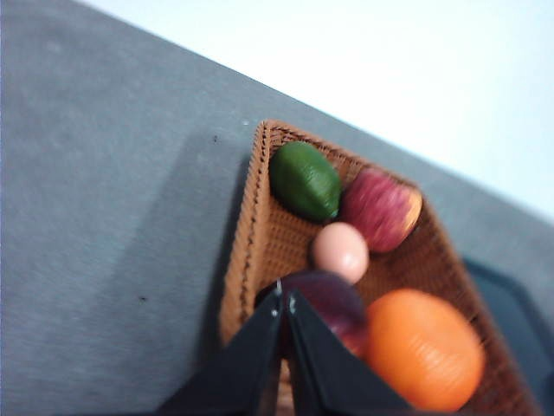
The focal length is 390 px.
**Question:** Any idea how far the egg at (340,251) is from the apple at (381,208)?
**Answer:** 0.072 meters

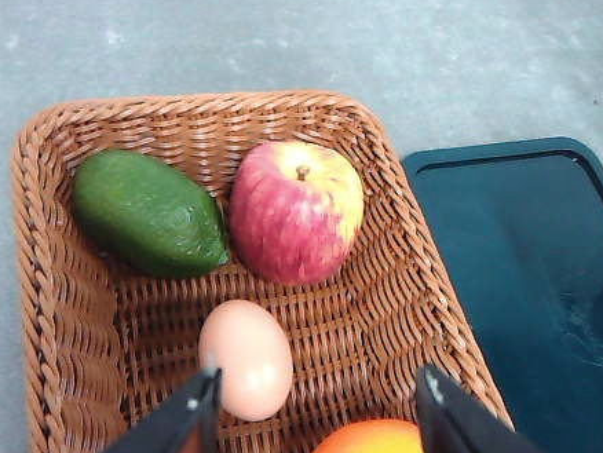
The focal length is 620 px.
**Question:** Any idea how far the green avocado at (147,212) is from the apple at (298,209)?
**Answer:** 0.073 meters

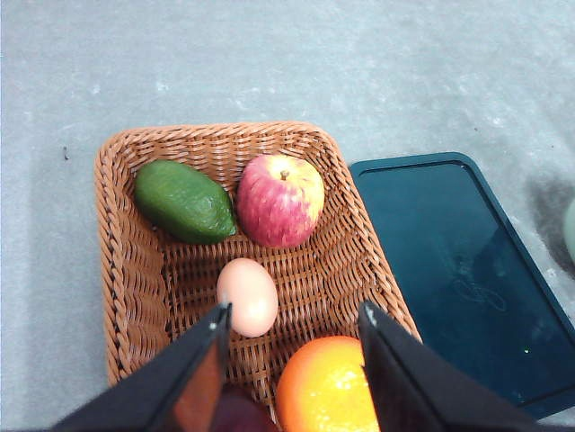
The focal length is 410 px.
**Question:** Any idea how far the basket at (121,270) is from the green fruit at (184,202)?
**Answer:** 0.066 meters

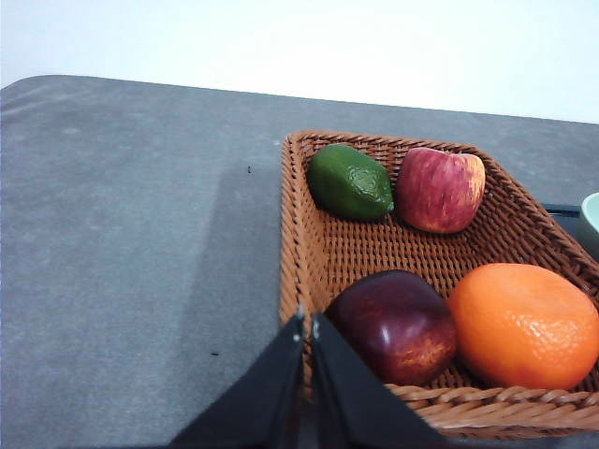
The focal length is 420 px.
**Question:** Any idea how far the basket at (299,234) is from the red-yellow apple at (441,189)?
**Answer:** 0.138 meters

